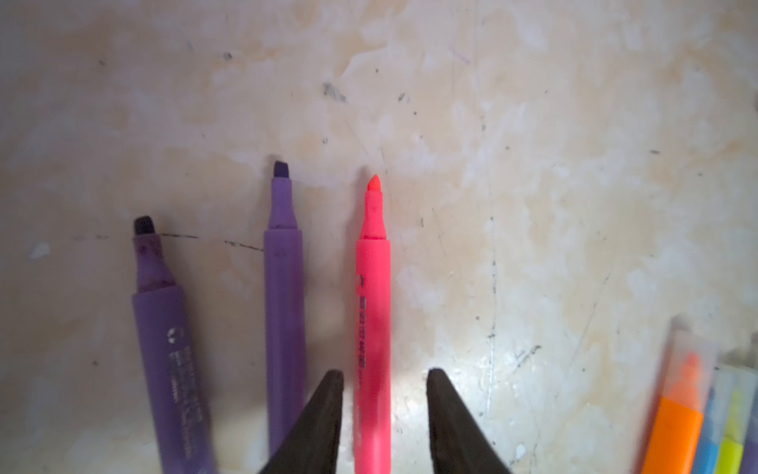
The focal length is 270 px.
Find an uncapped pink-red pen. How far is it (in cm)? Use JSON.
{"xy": [371, 307], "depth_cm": 10.9}
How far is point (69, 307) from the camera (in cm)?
10.2
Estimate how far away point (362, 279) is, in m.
0.11
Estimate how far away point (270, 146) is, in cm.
11.6
